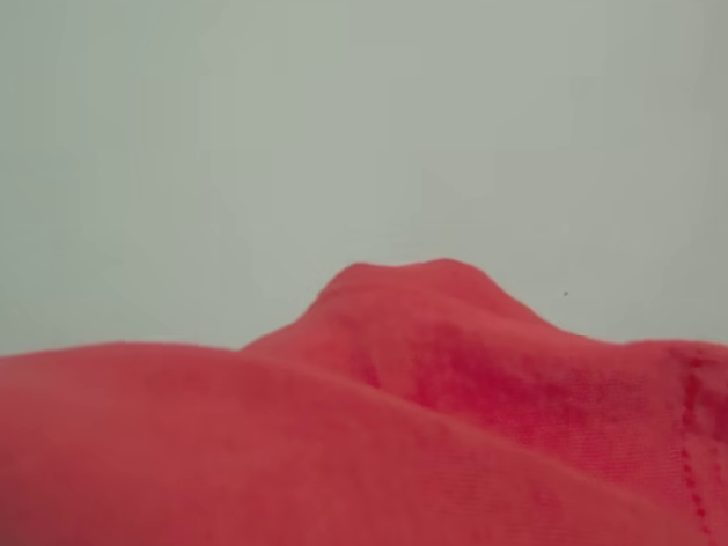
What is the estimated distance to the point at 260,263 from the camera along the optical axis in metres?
0.47

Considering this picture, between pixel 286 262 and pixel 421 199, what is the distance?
13.0cm

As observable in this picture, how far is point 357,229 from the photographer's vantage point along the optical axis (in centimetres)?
49.1

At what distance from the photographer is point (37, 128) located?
16.03 inches

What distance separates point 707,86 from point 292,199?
1.452ft

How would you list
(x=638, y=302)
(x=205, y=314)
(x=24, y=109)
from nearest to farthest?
(x=24, y=109) → (x=205, y=314) → (x=638, y=302)

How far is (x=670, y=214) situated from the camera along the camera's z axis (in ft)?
1.93

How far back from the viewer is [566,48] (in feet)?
1.67

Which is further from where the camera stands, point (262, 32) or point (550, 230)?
point (550, 230)

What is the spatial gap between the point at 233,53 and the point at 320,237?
15.1 centimetres

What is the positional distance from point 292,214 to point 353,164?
65mm

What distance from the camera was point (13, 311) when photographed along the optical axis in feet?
1.41

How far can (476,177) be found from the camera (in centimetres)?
51.3

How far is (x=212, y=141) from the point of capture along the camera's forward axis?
1.450 ft

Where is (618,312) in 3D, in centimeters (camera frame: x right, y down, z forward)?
(27.8, 4.3, 59.9)

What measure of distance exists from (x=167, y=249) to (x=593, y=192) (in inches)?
15.63

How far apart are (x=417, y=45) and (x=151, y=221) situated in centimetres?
25.0

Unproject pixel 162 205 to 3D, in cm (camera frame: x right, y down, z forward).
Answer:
(-15.1, -5.0, 44.2)

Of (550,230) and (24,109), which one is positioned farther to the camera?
(550,230)

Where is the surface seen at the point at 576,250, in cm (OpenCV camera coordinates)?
(21.5, -2.4, 56.4)

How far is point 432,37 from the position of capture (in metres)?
0.47

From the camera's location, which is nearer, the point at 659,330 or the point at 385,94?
the point at 385,94

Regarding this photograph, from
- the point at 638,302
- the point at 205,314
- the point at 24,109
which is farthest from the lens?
the point at 638,302
